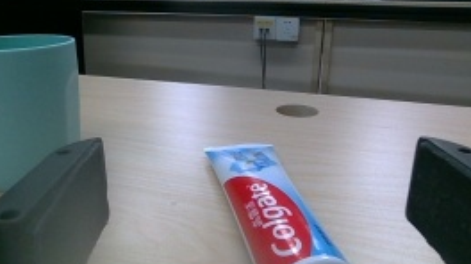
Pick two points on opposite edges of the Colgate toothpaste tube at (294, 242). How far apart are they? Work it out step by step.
Real size ≈ 3.5 cm
Endpoints: (251, 260), (324, 231)
Size in the image = √((324 - 251)² + (260 - 231)²) = 79 px
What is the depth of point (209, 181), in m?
0.29
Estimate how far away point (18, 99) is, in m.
0.24
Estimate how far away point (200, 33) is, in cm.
151.1
